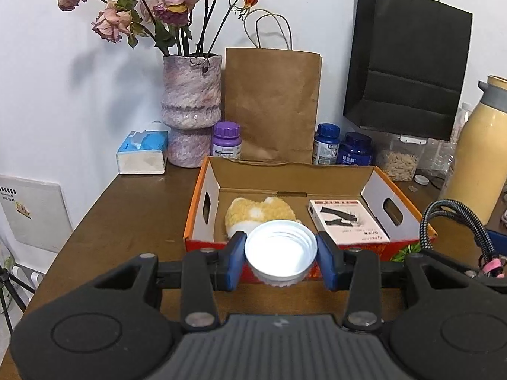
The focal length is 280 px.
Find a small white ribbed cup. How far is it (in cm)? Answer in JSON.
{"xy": [281, 254], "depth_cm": 13.0}
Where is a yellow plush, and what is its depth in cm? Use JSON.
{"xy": [260, 214], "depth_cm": 36.8}
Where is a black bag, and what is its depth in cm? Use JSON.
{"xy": [407, 70], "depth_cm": 52.5}
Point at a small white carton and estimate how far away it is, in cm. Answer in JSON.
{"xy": [347, 225], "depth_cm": 41.4}
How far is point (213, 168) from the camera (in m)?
0.484
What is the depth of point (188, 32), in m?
0.432
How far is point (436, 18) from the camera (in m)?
0.475
